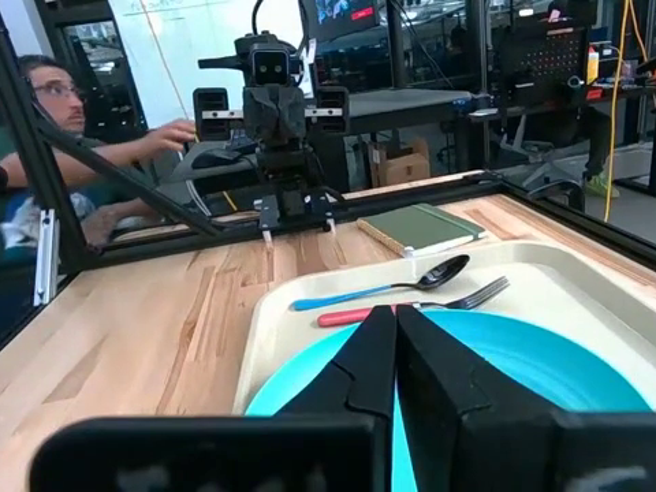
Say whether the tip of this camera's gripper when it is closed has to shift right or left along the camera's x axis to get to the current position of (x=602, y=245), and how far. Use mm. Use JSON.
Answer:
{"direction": "right", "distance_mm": 312}

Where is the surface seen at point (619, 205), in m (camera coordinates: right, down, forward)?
(1.839, -0.254, 2.668)

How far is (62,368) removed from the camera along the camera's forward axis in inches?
18.49

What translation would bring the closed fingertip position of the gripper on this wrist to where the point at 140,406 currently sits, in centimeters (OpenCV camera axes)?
(-17.8, 11.9, 28.2)

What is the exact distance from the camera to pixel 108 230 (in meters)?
0.804

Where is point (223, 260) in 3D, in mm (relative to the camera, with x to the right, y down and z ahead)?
(-156, 22, 685)

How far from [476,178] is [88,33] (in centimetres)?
339.3

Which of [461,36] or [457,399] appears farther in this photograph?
[461,36]

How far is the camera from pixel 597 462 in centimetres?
3.4

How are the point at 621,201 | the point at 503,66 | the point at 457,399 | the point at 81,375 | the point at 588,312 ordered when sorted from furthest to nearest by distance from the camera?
the point at 621,201
the point at 503,66
the point at 81,375
the point at 588,312
the point at 457,399

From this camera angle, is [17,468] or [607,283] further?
[607,283]

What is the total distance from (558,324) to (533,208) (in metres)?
0.331

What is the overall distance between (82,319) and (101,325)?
43 mm

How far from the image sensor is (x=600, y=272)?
41.5 centimetres

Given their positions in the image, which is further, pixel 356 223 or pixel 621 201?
pixel 621 201

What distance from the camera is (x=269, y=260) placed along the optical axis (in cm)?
65.8

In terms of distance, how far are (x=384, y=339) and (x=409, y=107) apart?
1.082 metres

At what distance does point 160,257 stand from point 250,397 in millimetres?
444

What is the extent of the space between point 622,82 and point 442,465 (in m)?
2.866

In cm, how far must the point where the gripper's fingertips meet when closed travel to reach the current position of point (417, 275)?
42.2

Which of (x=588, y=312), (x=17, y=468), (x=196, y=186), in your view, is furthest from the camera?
(x=196, y=186)

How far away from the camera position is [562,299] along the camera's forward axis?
419 millimetres

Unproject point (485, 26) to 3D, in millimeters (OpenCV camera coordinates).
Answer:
(1175, -1631, 3216)

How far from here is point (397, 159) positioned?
322.9cm

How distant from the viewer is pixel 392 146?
3246 millimetres

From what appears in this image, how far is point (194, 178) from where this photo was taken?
1052mm

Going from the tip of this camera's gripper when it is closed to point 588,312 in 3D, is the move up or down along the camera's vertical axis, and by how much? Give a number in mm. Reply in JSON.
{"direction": "down", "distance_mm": 43}
